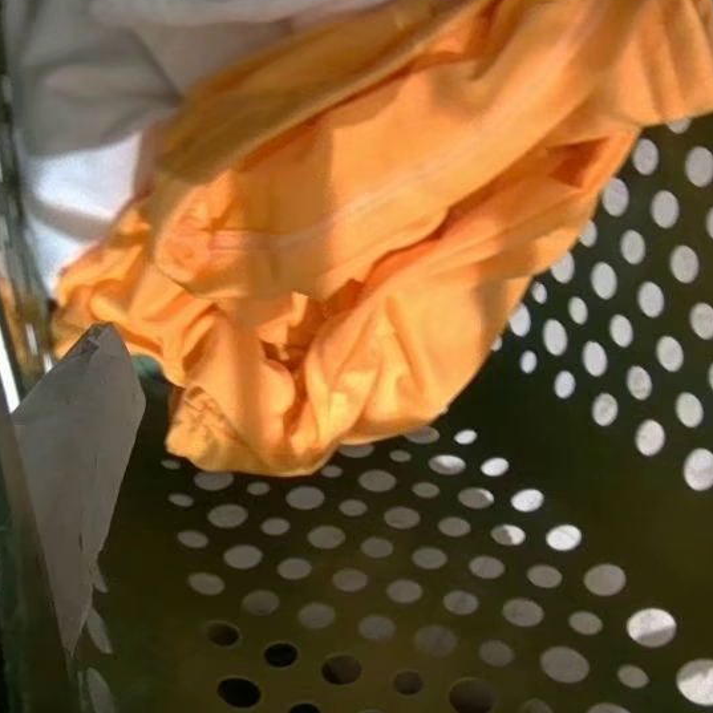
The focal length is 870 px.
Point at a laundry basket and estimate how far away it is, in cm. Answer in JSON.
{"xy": [461, 656], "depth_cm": 29.6}
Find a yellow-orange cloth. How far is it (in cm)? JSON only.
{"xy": [391, 158], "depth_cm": 26.2}
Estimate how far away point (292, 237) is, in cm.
27.3
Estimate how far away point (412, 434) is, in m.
0.41
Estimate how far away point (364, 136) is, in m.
0.26
